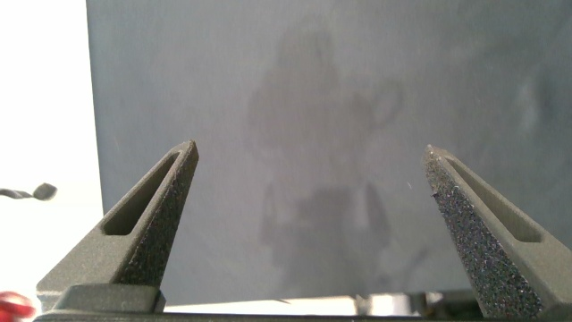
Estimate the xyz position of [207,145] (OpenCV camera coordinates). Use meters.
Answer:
(-0.090, -0.018, 0.335)

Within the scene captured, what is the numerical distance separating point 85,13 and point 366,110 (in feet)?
1.21

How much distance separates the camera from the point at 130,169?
34.5cm

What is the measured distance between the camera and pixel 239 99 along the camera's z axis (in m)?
0.33

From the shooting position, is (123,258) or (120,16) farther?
(120,16)

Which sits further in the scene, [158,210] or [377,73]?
[377,73]

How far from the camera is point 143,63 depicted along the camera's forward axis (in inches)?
13.77

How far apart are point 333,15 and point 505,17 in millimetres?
177

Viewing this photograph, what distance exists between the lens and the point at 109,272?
0.07 m

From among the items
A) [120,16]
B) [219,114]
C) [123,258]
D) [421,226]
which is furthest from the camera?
[120,16]

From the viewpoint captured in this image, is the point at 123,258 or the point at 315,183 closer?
the point at 123,258

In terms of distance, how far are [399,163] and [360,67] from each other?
0.367 ft

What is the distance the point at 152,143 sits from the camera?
343 millimetres

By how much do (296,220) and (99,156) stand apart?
9.87 inches

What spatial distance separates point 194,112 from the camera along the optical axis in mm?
339

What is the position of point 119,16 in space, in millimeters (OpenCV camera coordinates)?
(-207, -179, 357)

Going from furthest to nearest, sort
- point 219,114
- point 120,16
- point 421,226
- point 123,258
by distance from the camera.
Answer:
point 120,16 → point 219,114 → point 421,226 → point 123,258

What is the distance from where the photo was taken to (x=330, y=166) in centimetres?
31.6

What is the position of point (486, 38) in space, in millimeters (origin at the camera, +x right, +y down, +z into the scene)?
(210, -128, 300)

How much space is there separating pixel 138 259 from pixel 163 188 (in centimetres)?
2.5

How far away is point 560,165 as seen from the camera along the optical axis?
0.28 meters

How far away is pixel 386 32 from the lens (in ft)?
1.03

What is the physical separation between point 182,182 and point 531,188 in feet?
1.10
